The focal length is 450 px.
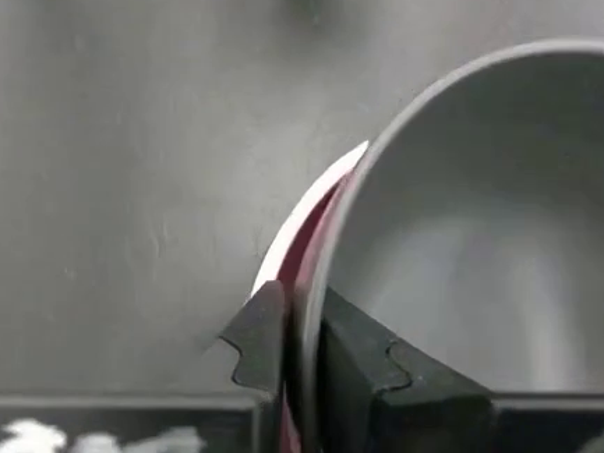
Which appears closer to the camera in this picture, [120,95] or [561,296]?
[561,296]

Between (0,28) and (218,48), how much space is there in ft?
0.473

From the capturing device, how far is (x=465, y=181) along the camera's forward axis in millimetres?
139

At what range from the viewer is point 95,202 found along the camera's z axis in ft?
0.847

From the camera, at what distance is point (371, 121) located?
0.305 m

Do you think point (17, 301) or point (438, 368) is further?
point (17, 301)

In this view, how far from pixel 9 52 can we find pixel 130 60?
3.10 inches

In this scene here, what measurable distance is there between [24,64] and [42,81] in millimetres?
17

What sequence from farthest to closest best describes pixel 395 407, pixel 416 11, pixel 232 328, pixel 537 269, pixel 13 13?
pixel 416 11
pixel 13 13
pixel 537 269
pixel 232 328
pixel 395 407

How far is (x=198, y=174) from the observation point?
0.900ft

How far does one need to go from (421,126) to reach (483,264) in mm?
52

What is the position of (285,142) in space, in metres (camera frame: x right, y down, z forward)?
(-0.012, -0.054, 0.290)

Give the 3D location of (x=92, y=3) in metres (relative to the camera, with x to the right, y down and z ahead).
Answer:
(-0.142, -0.152, 0.288)

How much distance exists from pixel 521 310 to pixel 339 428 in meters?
0.098

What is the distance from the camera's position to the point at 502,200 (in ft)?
0.478

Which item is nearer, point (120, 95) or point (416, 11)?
point (120, 95)

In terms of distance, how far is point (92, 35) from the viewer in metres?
0.283

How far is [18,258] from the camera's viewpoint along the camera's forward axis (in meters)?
0.242

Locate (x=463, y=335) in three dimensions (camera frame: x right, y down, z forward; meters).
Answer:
(0.049, 0.034, 0.147)

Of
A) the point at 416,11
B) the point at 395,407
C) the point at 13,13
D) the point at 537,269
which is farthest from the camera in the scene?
the point at 416,11

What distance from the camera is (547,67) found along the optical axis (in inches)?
4.66

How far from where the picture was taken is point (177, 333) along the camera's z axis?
250mm

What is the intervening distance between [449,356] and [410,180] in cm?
5.6
